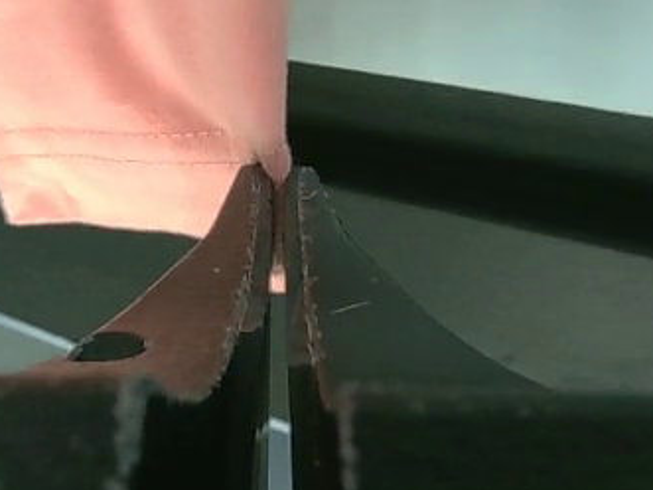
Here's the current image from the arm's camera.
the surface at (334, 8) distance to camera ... 0.171m
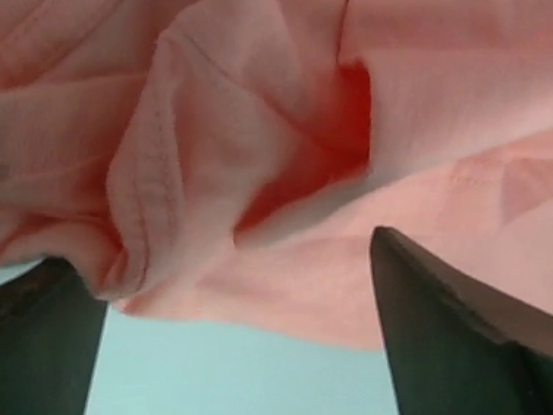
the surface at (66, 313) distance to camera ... 0.112m
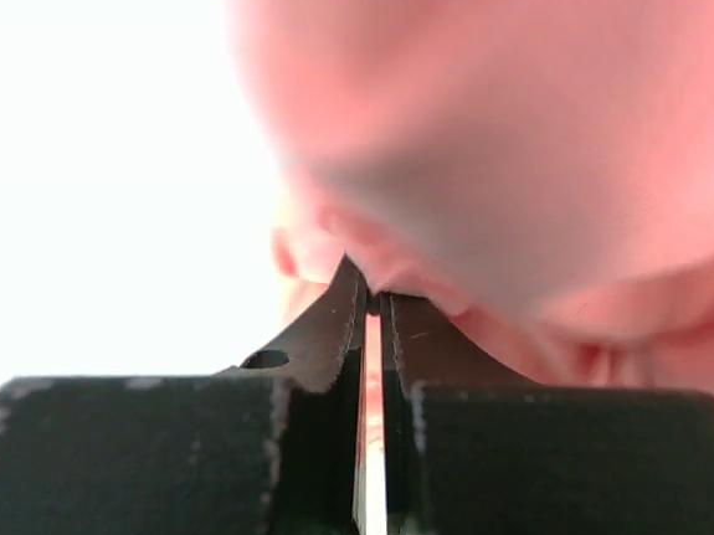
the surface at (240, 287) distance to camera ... 0.256m
